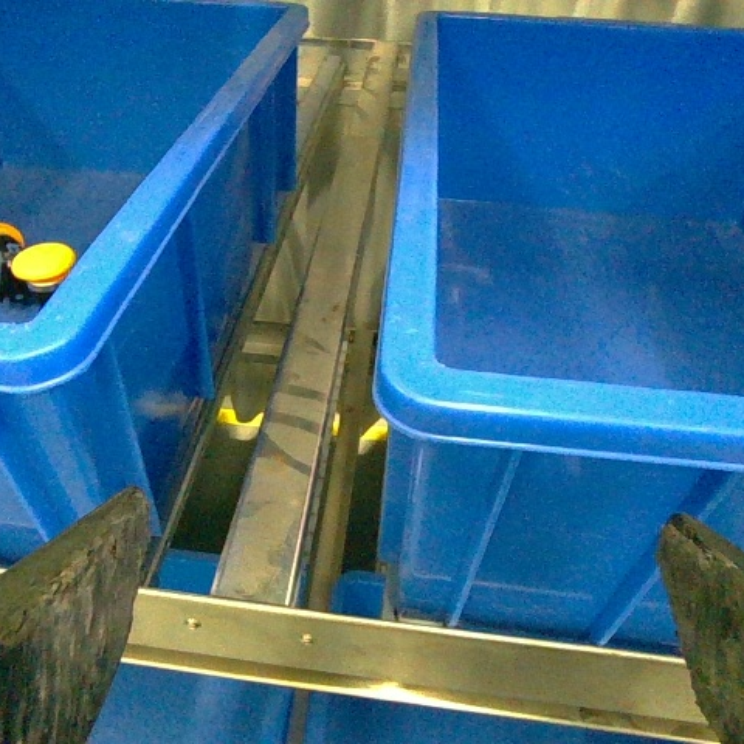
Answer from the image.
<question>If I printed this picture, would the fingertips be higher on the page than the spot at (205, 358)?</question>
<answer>no</answer>
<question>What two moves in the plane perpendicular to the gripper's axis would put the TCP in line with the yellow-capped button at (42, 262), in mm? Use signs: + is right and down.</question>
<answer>-233, 83</answer>
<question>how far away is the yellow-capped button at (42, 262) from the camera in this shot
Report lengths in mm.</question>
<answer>459</answer>
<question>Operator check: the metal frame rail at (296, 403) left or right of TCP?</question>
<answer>left</answer>
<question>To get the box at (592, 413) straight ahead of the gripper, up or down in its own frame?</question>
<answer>down</answer>
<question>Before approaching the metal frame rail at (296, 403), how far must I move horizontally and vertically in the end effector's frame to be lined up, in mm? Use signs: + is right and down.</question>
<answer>-37, 130</answer>
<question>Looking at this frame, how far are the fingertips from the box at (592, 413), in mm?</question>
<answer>97</answer>
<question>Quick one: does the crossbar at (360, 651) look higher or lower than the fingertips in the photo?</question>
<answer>lower</answer>
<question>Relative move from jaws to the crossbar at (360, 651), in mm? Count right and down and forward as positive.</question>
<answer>-1, 177, 104</answer>
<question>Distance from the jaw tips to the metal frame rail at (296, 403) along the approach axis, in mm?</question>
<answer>242</answer>
